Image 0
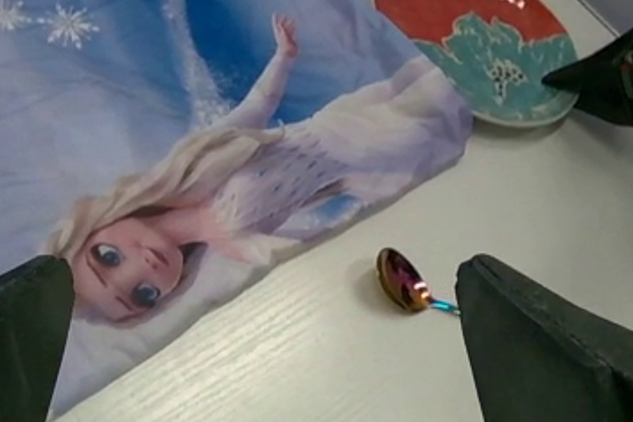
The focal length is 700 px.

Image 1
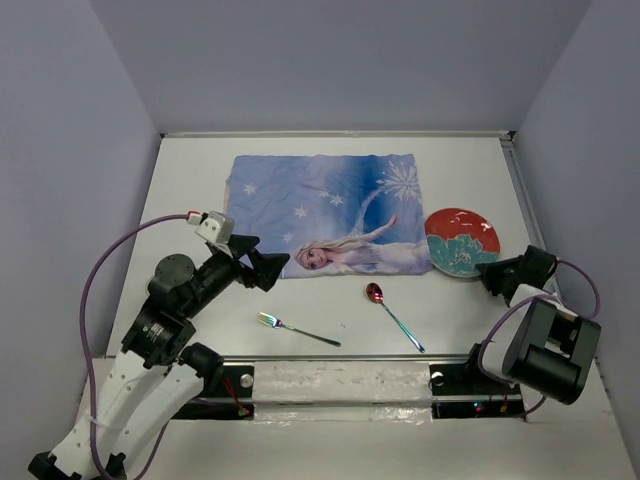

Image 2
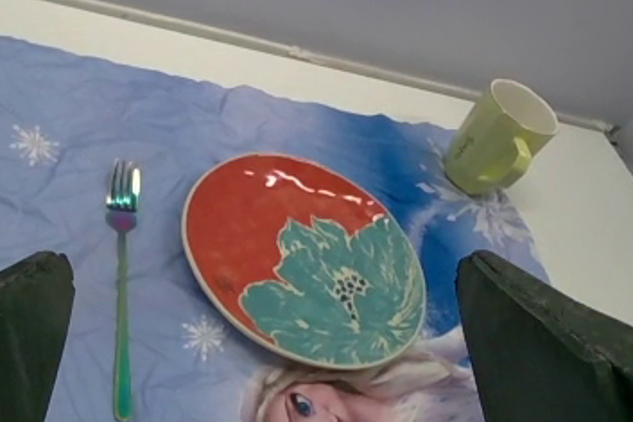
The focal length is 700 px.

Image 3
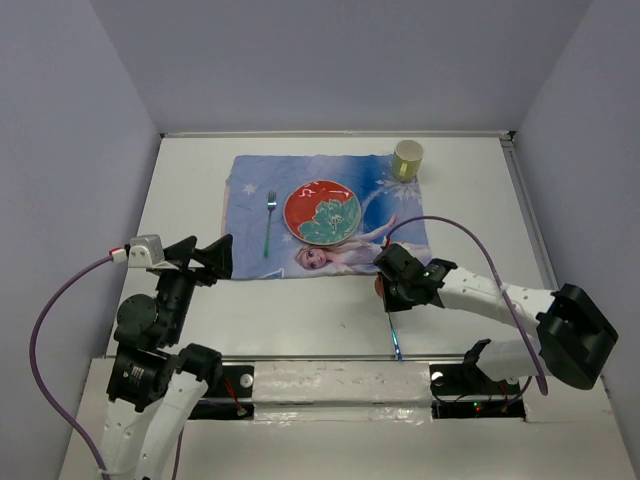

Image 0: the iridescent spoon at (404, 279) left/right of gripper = right
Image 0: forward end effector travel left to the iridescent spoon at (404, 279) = 16.2 centimetres
